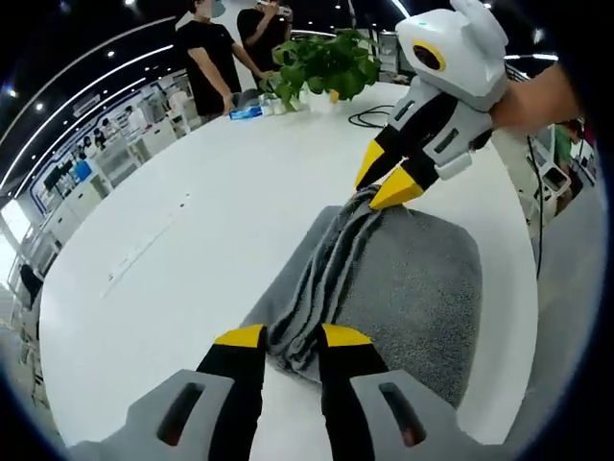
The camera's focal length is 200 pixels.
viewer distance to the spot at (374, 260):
0.155 m
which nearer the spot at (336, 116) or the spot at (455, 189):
the spot at (455, 189)
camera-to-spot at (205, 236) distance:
0.269 m
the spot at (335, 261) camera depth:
0.157 m
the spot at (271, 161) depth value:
0.389 m
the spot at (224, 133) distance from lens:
0.619 m
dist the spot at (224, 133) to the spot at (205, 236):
0.519 m
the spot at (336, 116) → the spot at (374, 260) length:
0.555 m
